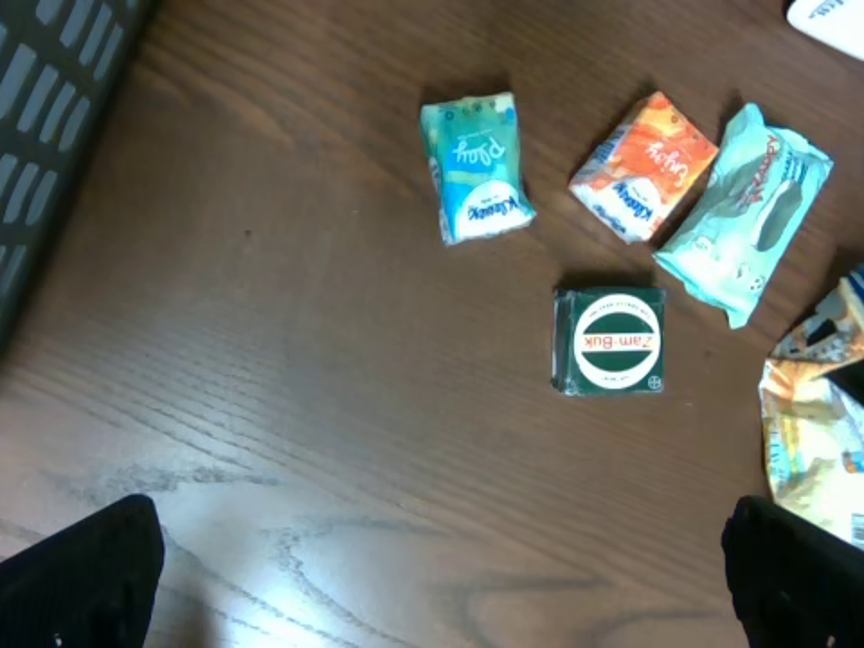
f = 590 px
how far till the fingertips are even with the dark-green box at column 607, row 317
Use a full sentence.
In the pointing direction, the distance still to close between the jaws and the dark-green box at column 607, row 317 is 23.6 cm.
To center the gripper on the dark-green box at column 607, row 317, go left or right? Use a full sentence.
In this image, the dark-green box at column 607, row 317 sits on the gripper's right.
